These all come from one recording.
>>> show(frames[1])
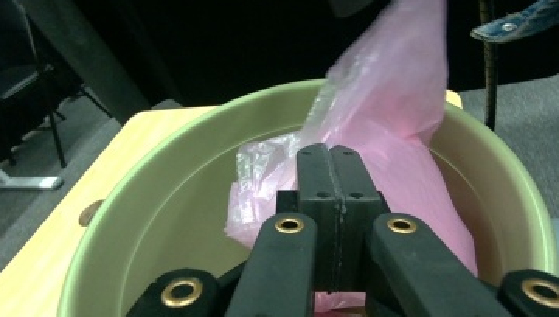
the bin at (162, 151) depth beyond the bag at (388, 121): 7.4 centimeters
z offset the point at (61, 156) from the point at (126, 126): 120.1 centimeters
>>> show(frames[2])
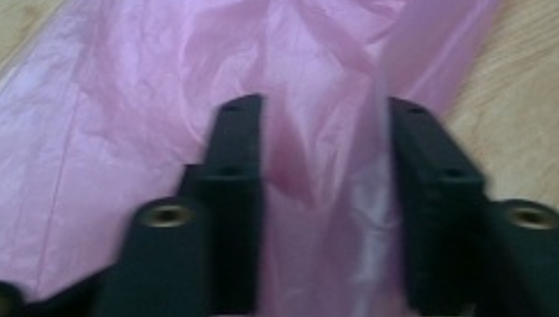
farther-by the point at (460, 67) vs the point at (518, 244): 4.8 centimeters
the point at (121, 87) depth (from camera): 10.8 centimeters
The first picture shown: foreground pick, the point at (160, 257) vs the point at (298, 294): The point at (298, 294)
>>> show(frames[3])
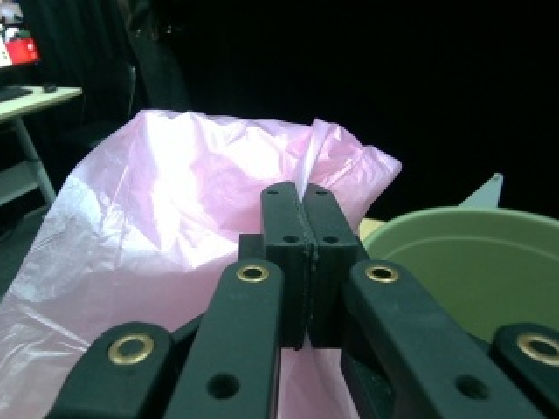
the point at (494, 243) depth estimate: 34.3 centimeters
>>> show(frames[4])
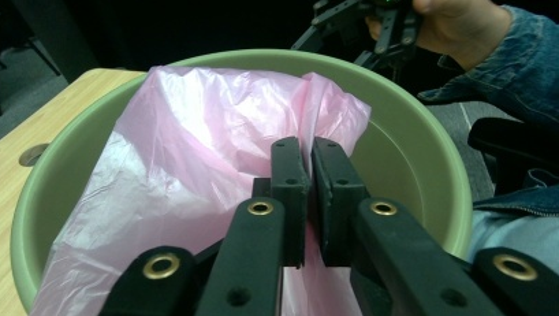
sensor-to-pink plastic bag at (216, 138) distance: 13.3 centimeters
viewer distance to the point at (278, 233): 6.2 centimeters
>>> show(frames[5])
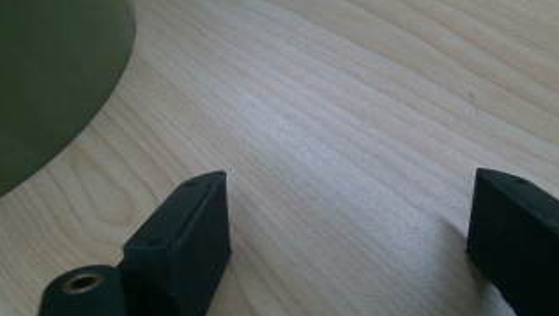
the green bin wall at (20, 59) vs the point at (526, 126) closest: The green bin wall at (20, 59)
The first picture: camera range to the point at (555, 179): 101.0 centimeters
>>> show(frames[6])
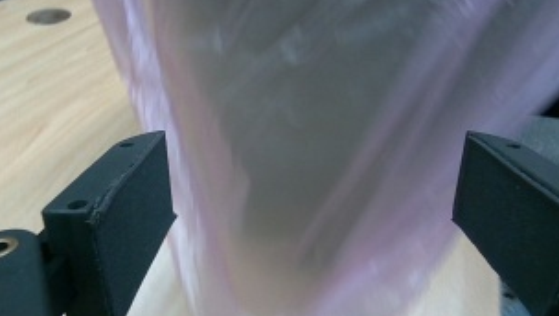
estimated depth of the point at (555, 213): 6.9 centimeters
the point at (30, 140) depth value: 31.2 centimeters
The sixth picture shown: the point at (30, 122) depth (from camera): 32.9 centimeters
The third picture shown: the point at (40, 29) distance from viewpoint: 197.6 centimeters
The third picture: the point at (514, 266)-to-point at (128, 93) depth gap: 176.9 centimeters
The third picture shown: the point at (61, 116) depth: 216.5 centimeters
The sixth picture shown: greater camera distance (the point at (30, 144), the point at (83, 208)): The point at (30, 144)
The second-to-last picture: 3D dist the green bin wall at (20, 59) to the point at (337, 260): 8.8 centimeters
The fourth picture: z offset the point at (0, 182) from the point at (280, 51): 17.7 centimeters
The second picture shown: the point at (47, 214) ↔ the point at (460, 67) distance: 9.5 centimeters
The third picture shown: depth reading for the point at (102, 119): 236.9 centimeters
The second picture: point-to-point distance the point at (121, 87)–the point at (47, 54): 3.3 centimeters
